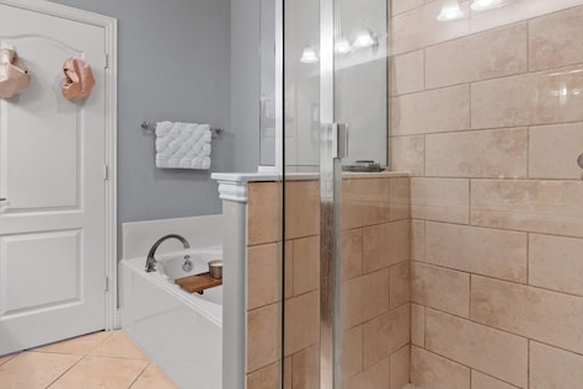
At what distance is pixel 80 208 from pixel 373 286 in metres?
1.79

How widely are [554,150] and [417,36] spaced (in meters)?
0.73

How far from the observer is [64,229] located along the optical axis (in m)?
2.09

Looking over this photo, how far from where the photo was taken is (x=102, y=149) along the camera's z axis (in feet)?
7.23

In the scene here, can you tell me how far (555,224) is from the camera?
1331mm

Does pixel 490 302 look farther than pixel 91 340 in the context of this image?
No

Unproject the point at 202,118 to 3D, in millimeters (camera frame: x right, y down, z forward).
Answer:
(-693, -584, 2692)

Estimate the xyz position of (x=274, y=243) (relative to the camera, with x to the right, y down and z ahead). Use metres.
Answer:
(-0.06, 0.17, 1.25)

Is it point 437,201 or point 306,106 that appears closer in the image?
point 306,106

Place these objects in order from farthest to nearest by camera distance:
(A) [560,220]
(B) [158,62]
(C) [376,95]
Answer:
(B) [158,62]
(C) [376,95]
(A) [560,220]

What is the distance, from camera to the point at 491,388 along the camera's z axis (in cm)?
153

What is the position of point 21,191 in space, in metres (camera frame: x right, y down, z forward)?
(-1.55, -0.02, 1.93)

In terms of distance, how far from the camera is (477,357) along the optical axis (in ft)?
5.16

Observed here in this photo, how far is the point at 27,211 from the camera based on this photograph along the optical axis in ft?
6.44

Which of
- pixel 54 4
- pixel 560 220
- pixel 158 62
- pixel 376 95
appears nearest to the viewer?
pixel 560 220

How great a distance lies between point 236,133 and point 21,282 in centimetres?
172

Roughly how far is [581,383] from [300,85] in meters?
1.39

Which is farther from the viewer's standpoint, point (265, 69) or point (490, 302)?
point (265, 69)

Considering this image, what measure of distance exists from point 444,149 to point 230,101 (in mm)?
1804

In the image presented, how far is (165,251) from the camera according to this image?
2478 millimetres

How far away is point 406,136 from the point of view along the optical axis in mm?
1674

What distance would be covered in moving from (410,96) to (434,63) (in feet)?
0.53

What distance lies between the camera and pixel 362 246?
4.69ft
